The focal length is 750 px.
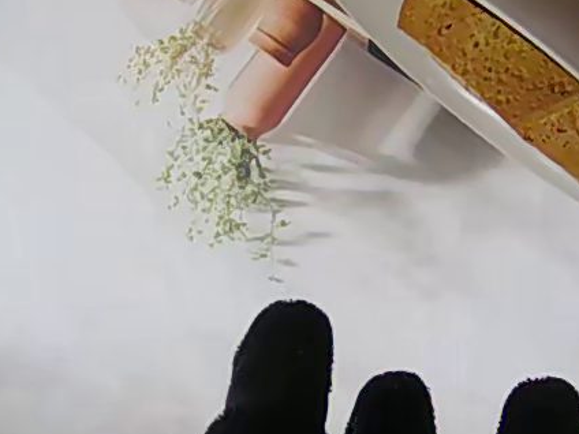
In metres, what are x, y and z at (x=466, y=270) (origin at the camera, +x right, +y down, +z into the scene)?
(0.166, 0.051, 0.685)

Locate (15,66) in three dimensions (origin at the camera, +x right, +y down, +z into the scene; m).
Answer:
(-0.345, -0.189, 0.998)

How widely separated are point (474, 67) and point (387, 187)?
414 millimetres

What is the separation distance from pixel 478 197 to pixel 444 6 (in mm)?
364

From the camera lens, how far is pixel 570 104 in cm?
27.8

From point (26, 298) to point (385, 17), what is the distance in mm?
609

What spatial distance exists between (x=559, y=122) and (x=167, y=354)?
0.590 meters

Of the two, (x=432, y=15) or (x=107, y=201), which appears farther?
(x=107, y=201)

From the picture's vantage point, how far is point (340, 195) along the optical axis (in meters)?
0.758

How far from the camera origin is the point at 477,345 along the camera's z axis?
66.0 cm

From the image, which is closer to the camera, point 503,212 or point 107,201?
point 503,212

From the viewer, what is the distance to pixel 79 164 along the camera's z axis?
0.909 metres

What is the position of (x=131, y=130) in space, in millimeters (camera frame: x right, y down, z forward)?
(-179, -98, 891)

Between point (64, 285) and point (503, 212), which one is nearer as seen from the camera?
point (503, 212)

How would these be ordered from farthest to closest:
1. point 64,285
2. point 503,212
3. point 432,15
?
point 64,285 → point 503,212 → point 432,15

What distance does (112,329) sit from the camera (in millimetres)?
829

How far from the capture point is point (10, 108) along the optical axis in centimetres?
98.3

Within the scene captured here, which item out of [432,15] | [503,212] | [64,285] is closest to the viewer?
[432,15]

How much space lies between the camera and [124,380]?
0.804 m

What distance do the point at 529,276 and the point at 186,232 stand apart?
368 mm

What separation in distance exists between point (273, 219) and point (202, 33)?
0.820 ft

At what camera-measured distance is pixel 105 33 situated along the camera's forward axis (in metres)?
0.948

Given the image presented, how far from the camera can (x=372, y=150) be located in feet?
2.483
